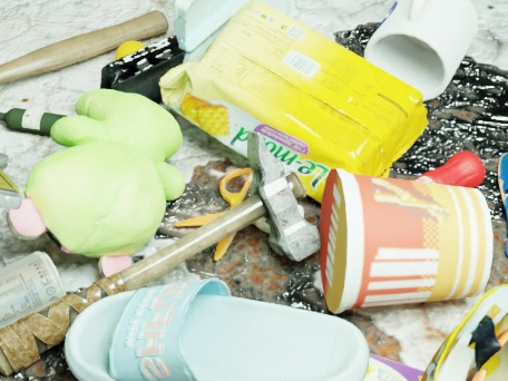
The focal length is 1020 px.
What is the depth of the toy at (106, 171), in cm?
97.6
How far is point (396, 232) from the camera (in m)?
0.820
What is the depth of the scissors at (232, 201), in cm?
99.1
